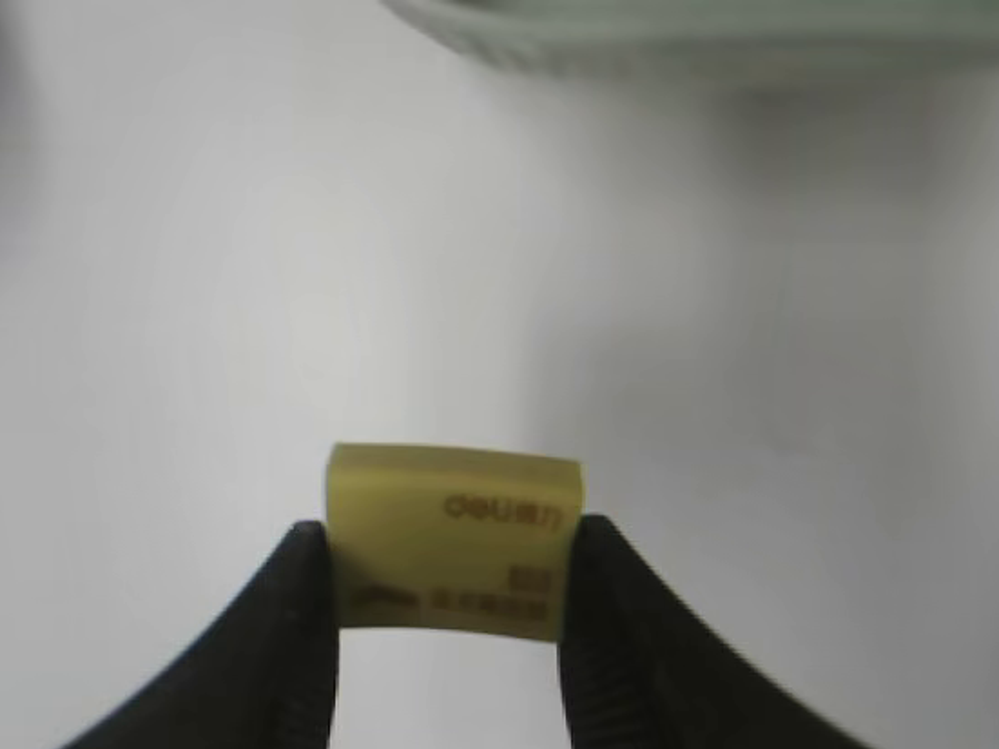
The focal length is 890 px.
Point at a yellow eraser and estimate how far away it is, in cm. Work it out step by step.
Pixel: (448, 539)
Opposite edges: (329, 533), (569, 548)
Size in the image = √((569 − 329)² + (548 − 533)²) = 240 px
Real size ≈ 2.9 cm
Depth = focal length × real size / size in the image = 890 × 2.9 / 240 = 10.8 cm
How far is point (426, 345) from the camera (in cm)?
20.1
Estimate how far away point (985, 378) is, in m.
0.195
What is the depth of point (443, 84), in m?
0.187
